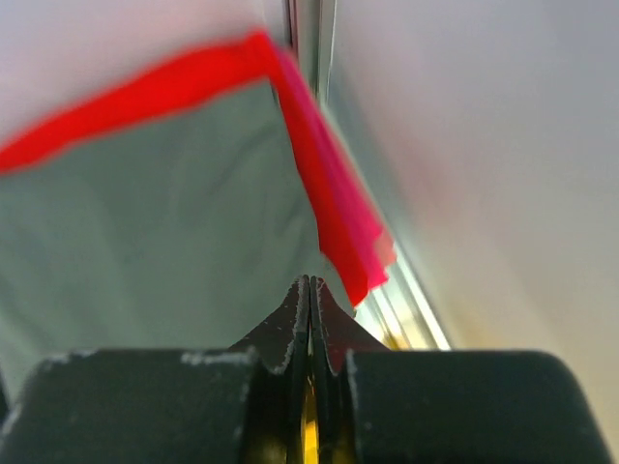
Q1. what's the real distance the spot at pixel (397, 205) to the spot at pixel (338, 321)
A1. about 23.0 centimeters

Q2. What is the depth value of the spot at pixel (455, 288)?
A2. about 27.7 centimeters

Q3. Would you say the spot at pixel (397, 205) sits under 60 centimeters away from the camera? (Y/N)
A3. Y

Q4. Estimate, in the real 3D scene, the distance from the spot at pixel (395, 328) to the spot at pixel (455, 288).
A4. about 8.0 centimeters

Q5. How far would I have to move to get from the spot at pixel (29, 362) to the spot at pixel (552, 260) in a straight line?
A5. about 28.5 centimeters

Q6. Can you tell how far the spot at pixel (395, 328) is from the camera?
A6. about 33.7 centimeters

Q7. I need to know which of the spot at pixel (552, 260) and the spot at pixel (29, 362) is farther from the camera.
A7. the spot at pixel (29, 362)

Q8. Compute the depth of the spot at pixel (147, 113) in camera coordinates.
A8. about 25.5 centimeters

